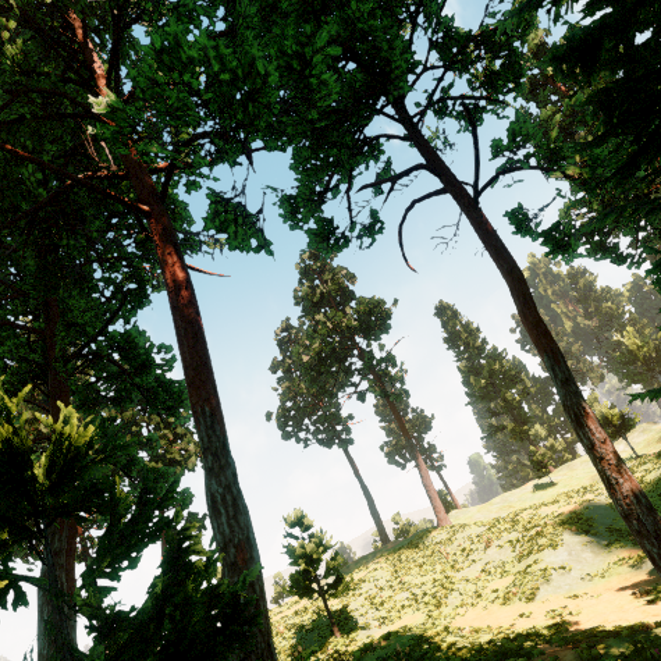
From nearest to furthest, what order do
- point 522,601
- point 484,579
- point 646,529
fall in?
point 646,529 < point 522,601 < point 484,579

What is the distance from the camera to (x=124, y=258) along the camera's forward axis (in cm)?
1904

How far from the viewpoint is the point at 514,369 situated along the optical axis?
2032 inches

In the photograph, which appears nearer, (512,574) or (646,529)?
(646,529)

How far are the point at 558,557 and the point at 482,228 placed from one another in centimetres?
1603

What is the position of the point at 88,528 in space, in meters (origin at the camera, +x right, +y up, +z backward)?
(-18.02, -14.87, -32.95)

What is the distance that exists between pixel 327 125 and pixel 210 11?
5563 mm

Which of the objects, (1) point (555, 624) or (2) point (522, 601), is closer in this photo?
(1) point (555, 624)

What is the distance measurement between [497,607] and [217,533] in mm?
15429

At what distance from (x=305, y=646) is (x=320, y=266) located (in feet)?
108

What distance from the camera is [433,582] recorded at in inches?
912

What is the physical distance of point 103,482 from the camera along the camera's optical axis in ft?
12.4

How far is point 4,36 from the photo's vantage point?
11748mm

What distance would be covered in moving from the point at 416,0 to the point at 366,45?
3.29 m

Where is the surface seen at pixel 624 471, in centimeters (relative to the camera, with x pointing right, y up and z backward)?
(582, -280, -837)

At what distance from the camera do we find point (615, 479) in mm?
8361

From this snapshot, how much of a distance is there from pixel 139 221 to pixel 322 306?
3225 cm

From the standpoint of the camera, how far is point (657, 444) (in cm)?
3745

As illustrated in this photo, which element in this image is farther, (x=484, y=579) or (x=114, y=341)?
(x=484, y=579)

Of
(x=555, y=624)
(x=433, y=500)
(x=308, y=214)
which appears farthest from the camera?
(x=433, y=500)

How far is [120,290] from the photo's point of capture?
18632mm

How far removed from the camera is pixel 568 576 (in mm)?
17228

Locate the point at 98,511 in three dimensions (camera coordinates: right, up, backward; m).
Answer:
(-1.79, -1.41, -3.42)
